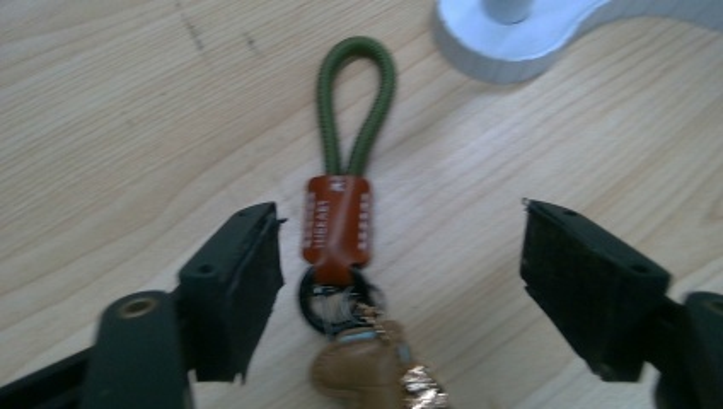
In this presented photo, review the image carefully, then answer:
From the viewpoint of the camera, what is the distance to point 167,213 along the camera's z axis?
15.1 cm

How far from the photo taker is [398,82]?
161 millimetres

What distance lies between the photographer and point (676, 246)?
0.464 ft

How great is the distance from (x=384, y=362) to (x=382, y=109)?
0.318 feet

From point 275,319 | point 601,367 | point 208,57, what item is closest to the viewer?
point 601,367

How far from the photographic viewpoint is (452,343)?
0.447ft

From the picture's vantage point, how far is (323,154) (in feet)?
0.506

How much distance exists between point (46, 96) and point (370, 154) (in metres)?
0.148

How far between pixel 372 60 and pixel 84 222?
0.456 ft

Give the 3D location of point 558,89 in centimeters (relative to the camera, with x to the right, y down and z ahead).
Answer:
(8.4, -5.0, 15.8)

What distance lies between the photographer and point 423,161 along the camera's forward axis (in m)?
0.153

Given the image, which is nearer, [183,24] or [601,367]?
[601,367]

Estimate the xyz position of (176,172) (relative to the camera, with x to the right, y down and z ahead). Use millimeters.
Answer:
(-78, -13, 154)

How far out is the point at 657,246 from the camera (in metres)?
0.142

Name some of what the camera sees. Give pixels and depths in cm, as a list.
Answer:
- keychain [341, 218]: 13.8 cm

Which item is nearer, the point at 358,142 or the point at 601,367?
the point at 601,367

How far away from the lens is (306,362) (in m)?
0.136

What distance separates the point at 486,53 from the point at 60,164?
0.184 meters
